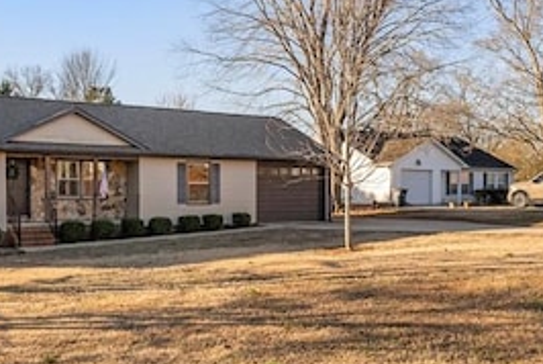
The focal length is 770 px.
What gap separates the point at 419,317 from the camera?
819 cm

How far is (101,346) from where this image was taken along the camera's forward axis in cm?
776

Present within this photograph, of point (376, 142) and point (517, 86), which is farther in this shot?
point (517, 86)

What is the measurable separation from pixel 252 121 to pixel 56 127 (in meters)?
9.32

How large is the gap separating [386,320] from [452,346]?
115 centimetres

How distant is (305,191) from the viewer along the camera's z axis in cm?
2873

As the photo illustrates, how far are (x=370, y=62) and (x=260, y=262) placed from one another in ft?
16.8

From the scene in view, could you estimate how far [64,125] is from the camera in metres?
22.2

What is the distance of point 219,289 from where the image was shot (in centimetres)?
1077

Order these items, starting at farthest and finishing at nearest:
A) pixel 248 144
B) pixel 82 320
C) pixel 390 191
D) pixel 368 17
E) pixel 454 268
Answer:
1. pixel 390 191
2. pixel 248 144
3. pixel 368 17
4. pixel 454 268
5. pixel 82 320

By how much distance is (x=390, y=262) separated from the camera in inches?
510

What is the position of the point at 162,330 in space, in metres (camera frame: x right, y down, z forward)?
(-1.18, 1.59, 8.32)

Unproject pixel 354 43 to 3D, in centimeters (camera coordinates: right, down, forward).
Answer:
(172, -290, 1627)

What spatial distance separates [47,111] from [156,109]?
499 centimetres

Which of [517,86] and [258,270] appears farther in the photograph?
[517,86]

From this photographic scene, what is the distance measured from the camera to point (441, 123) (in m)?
21.6

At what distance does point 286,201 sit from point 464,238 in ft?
35.4

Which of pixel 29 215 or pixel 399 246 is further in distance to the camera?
pixel 29 215

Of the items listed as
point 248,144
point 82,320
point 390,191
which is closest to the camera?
point 82,320

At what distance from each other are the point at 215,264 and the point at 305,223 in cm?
1322

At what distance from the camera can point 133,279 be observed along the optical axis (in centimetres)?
1269

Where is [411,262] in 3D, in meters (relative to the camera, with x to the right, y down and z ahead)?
(2.26, 1.31, 12.75)

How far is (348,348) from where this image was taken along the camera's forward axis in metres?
7.14
